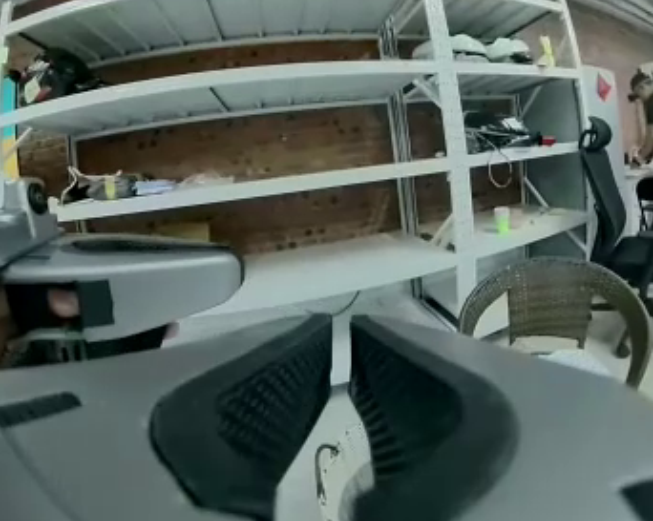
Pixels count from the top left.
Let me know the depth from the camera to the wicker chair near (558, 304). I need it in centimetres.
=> 81 centimetres
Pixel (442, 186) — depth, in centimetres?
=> 180 centimetres
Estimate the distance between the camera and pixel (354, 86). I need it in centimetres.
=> 118 centimetres
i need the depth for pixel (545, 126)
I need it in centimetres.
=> 148 centimetres
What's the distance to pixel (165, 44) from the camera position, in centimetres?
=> 119 centimetres
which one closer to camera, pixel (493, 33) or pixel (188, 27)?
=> Pixel (188, 27)
